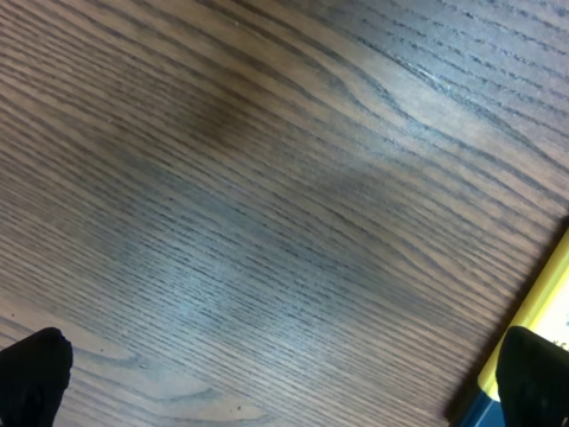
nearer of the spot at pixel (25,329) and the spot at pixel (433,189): the spot at pixel (433,189)
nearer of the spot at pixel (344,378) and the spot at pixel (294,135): the spot at pixel (294,135)
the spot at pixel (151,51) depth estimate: 13.3cm
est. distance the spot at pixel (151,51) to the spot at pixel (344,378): 15.8cm
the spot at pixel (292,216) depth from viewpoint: 15.1cm
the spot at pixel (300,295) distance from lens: 16.3cm
